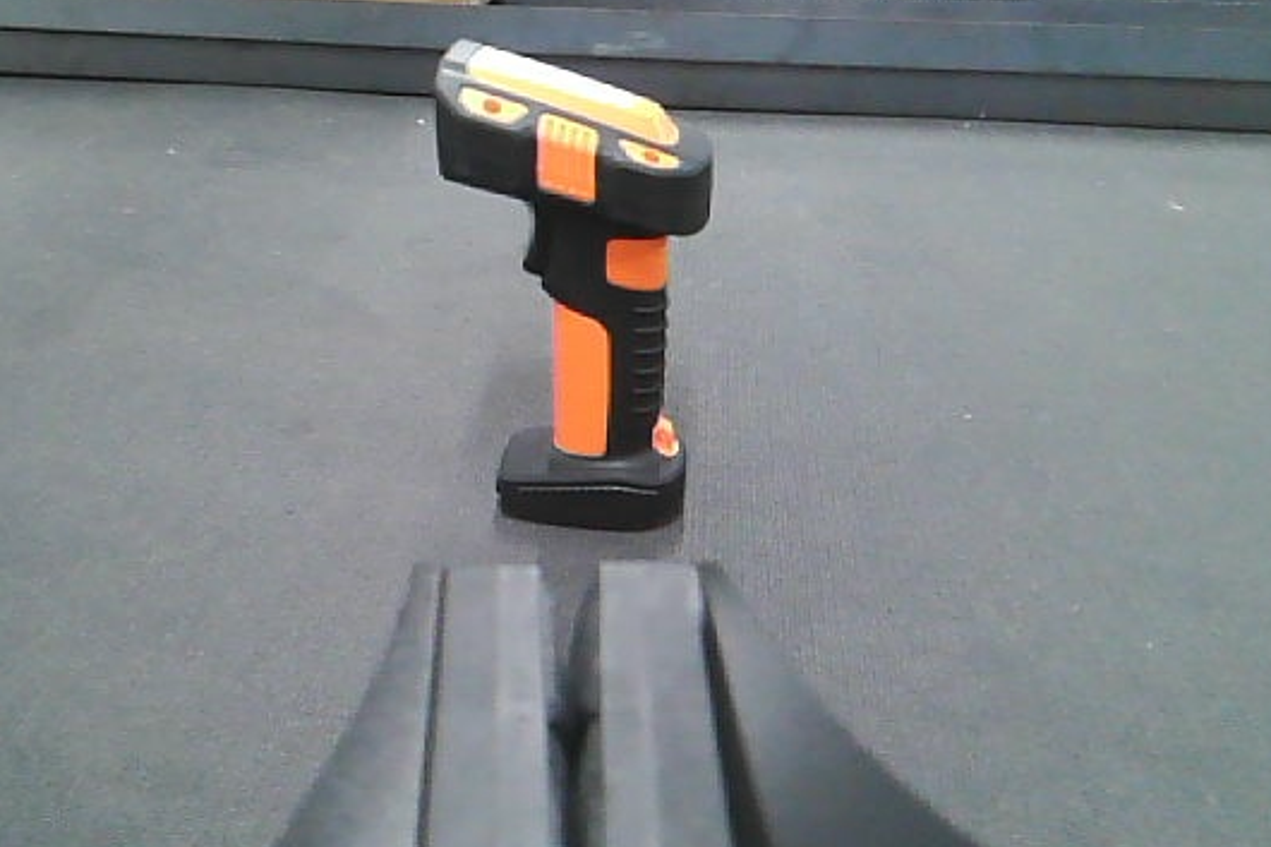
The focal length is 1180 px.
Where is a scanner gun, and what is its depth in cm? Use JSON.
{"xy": [591, 284], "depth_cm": 44.4}
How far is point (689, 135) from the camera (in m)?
0.431
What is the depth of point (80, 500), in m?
0.497
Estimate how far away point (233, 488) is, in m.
0.505
